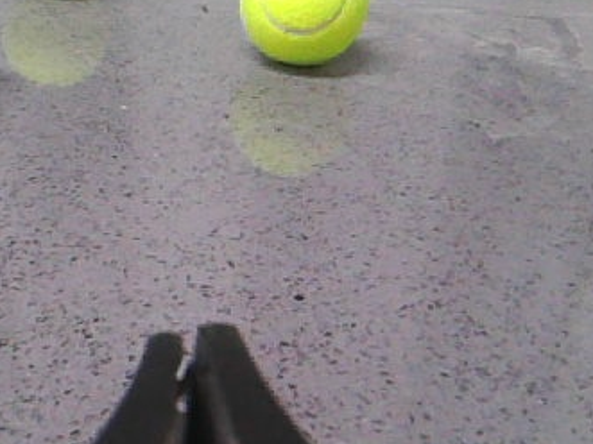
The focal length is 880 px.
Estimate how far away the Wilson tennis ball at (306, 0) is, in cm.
44.0
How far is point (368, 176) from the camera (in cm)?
35.5
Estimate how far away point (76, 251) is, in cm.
29.0
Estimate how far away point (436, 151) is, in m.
0.38
